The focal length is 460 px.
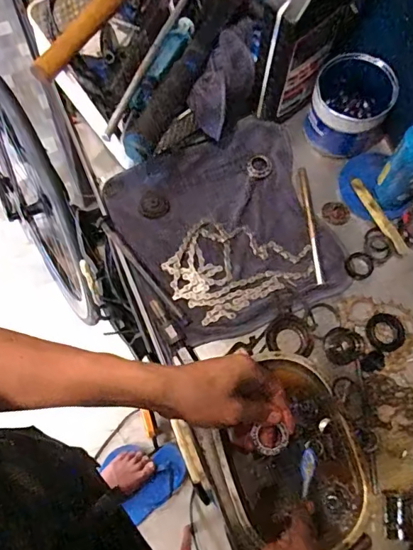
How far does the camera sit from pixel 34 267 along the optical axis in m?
1.494

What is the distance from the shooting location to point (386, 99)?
2.177 feet

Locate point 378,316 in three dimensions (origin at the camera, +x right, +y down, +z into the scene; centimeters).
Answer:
(21.5, 5.3, 59.0)

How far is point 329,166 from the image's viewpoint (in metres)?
0.680

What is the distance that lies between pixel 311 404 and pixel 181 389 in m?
0.200

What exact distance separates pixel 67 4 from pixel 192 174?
0.303 m

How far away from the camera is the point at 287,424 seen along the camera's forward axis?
1.515ft

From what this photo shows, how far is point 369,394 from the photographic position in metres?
0.567

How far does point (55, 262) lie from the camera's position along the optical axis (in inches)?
50.91

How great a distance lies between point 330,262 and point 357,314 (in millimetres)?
76

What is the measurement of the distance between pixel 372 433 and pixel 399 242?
250 millimetres

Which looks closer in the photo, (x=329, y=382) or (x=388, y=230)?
(x=329, y=382)

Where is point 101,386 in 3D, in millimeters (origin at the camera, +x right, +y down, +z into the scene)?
(-93, 99, 404)

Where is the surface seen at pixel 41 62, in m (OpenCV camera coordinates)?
(-0.200, -0.256, 0.568)

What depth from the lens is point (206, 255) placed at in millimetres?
611

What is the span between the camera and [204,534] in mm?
1223

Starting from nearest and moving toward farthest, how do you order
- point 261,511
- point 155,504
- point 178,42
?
point 261,511
point 178,42
point 155,504

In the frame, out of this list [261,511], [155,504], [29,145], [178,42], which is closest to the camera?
[261,511]

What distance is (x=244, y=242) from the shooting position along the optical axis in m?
0.627

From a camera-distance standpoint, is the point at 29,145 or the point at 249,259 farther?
the point at 29,145

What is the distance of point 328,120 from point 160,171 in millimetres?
230

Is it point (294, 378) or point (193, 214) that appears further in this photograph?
point (193, 214)

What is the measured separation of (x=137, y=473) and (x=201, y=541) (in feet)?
0.819
